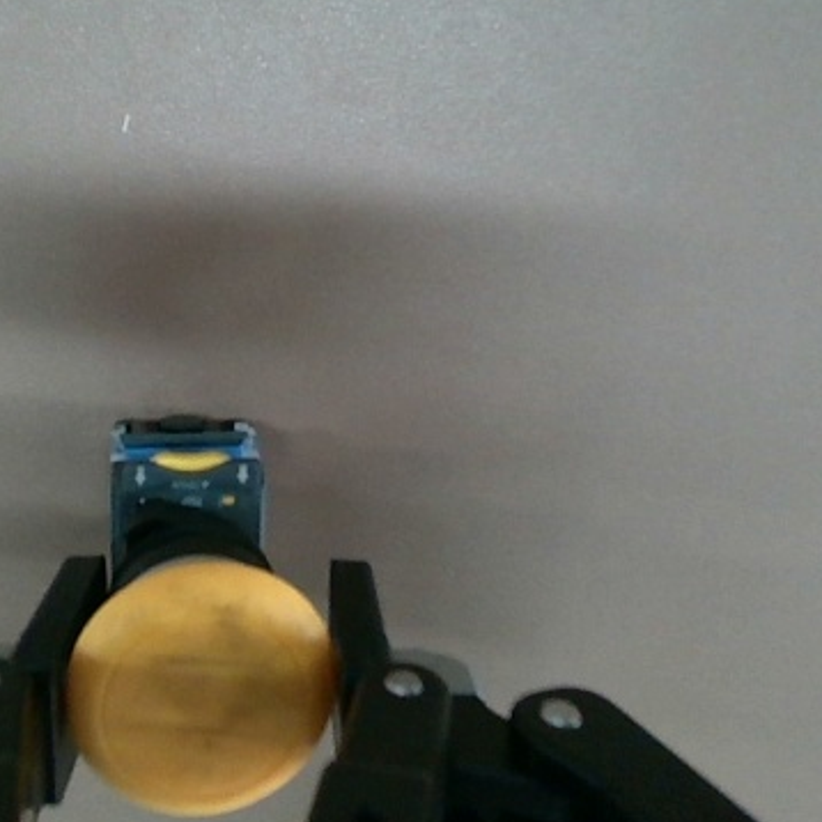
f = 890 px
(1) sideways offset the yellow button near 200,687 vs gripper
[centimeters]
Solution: Left: 0.1 centimetres
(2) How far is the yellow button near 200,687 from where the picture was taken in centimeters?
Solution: 12.6 centimetres
